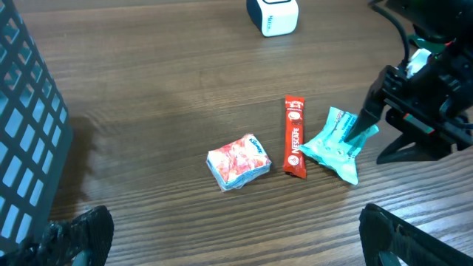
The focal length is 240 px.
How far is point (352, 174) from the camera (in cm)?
30.7
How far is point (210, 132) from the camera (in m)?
0.36
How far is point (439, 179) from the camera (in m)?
0.34
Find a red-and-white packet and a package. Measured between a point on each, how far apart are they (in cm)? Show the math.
Red-and-white packet: at (294, 163), depth ≈ 32.3 cm
Package: at (239, 162), depth ≈ 30.3 cm
Offset in the image plane ≈ 7.5 cm
Depth offset = 32.3 - 30.3 = 2.0 cm
Straight-line distance = √(offset in the image plane² + depth offset²) = √(7.5² + 2.0²) = 7.8 cm
